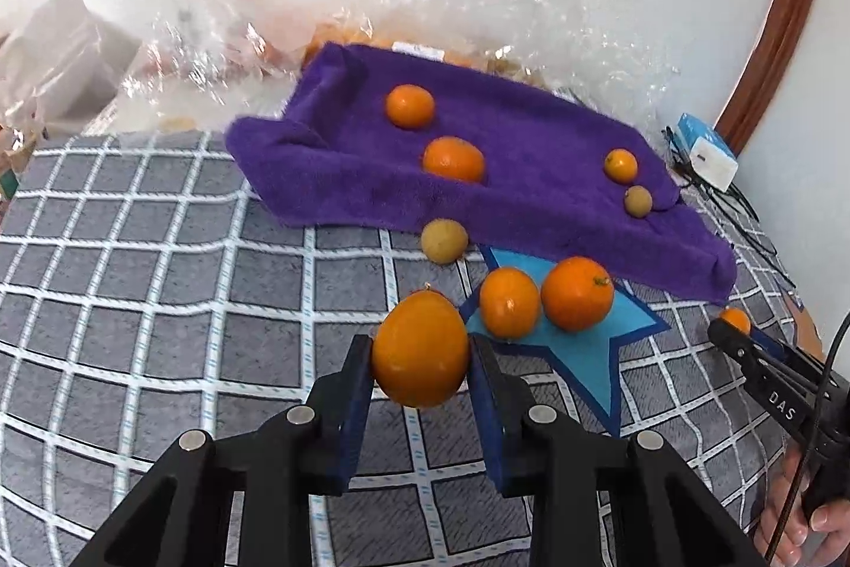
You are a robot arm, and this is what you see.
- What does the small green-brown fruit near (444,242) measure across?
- 2.5 centimetres.
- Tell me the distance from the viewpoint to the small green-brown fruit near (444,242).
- 19.3 centimetres.
